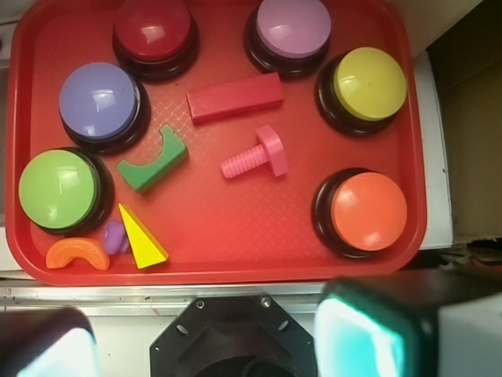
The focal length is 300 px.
Which side of the image would the pink bolt move toward on its way to the orange button at column 369, row 209, the left or the right?
(A) right
(B) left
A
quick one: does the pink bolt move right or left to get to the red button at column 152, row 29?
(A) right
(B) left
B
in the frame, does the red block at column 216, row 102 sit left or right of the yellow button at column 369, row 76?
(A) right
(B) left
B
If you use the red tray at column 242, row 228 as a reference, is the red button at column 152, row 29 on the left or the right in the photo?
(A) right
(B) left
B
Is the red block at column 216, row 102 too wide to fit in the gripper, which opens to 10 mm?
(A) Yes
(B) No
A
Which direction in the image, down or up, should the red block at column 216, row 102 be moved toward the orange button at column 369, row 209?
(A) down
(B) up
A
Quick one: in the image, is the red block at column 216, row 102 down or up from the red tray at column 242, row 228?
(A) down
(B) up
B
